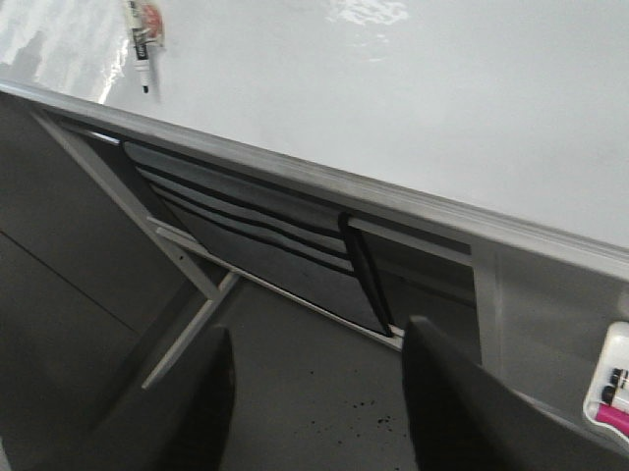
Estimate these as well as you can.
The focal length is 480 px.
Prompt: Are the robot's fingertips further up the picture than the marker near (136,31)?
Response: No.

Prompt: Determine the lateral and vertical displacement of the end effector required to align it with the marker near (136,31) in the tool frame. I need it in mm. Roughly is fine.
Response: 159 millimeters left / 81 millimeters up.

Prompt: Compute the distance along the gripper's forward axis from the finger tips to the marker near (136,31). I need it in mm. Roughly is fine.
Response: About 373 millimeters.

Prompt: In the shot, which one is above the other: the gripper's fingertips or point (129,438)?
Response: The gripper's fingertips.

